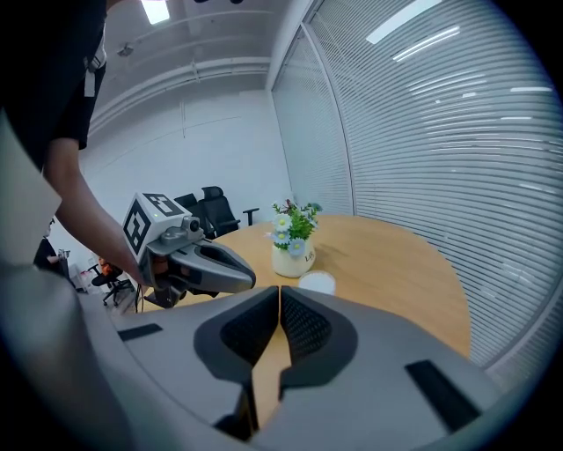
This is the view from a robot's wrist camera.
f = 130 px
Question: Which of these two is further from the camera: the tub seen at (317, 282), point (310, 211)? Tell me briefly.
Answer: Point (310, 211), by depth.

Question: Distance of point (226, 240) from the lens? Tell me briefly.
Answer: Approximately 0.670 m.

Question: Give the depth of point (329, 200) relative to the camera. Tell me briefly.
Answer: The depth is 1.054 m.

Question: Checking: how far is point (285, 135) from my camera right now? Tell me briefly.
Answer: Looks like 1.471 m.

